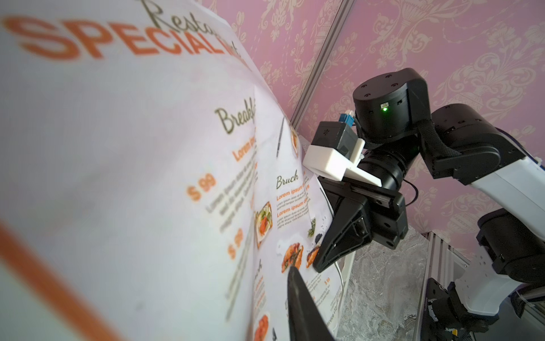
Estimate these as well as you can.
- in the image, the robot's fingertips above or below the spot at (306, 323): Above
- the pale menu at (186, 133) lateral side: Left
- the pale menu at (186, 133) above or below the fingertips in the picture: Above
